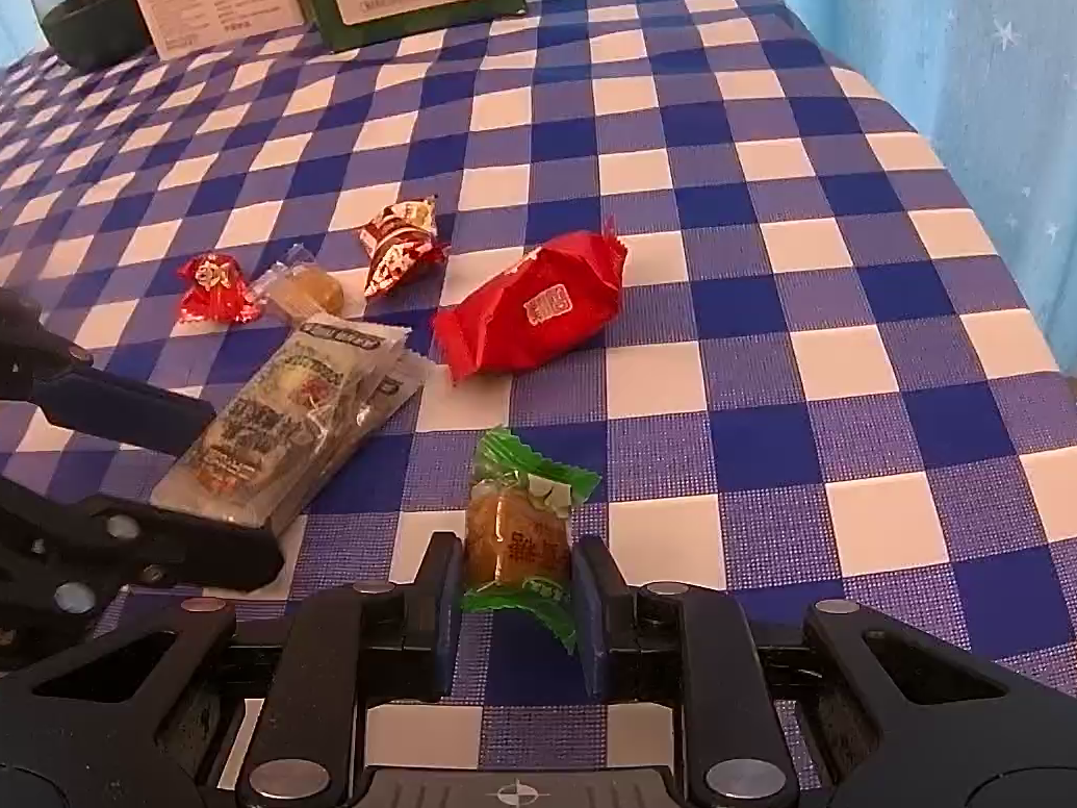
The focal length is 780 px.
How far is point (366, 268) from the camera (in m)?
0.29
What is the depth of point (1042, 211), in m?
0.69
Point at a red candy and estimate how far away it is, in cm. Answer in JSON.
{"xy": [556, 298], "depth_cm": 22.5}
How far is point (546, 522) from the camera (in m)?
0.14
